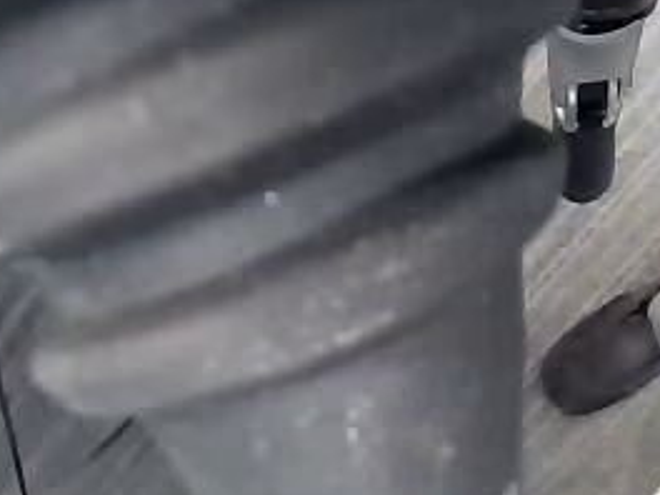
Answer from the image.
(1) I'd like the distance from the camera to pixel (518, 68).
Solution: 6 centimeters
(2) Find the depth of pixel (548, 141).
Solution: 7 centimeters
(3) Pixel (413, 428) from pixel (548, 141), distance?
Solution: 3 centimeters
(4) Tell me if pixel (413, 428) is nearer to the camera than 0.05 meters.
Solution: No
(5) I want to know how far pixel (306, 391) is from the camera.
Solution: 6 centimeters
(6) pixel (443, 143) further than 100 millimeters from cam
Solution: No
